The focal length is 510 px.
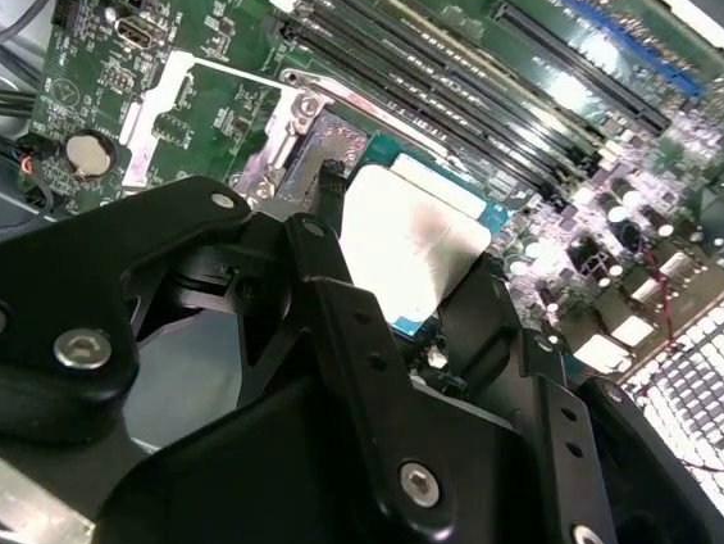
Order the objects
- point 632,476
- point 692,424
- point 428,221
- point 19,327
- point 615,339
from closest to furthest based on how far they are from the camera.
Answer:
1. point 19,327
2. point 632,476
3. point 428,221
4. point 692,424
5. point 615,339

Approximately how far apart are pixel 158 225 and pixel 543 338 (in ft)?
0.298

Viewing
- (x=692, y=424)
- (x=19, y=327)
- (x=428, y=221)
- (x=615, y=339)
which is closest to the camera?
(x=19, y=327)

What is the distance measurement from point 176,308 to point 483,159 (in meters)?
0.173

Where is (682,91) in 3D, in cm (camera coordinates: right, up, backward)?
(13.6, 7.7, -21.3)

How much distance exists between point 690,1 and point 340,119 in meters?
0.133

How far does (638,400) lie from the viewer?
0.789 ft

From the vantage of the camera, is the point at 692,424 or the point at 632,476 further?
the point at 692,424

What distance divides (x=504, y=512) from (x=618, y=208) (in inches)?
7.91

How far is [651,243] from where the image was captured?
0.248m

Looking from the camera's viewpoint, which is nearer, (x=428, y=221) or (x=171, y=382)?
(x=428, y=221)

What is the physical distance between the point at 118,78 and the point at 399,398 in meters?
0.214

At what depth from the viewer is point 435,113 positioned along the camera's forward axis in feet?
0.729

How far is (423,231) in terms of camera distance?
0.467ft

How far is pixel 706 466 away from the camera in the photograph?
19.7 centimetres

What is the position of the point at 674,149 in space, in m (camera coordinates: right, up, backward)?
(0.142, 0.055, -0.227)

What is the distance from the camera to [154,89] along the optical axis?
0.175 meters

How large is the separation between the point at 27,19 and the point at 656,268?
0.923 feet

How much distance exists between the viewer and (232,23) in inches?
8.22

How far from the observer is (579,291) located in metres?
0.269

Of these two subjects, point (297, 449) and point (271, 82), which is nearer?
point (297, 449)

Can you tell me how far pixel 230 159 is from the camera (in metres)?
0.240

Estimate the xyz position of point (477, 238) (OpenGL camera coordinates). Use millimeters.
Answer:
(33, 10, -143)
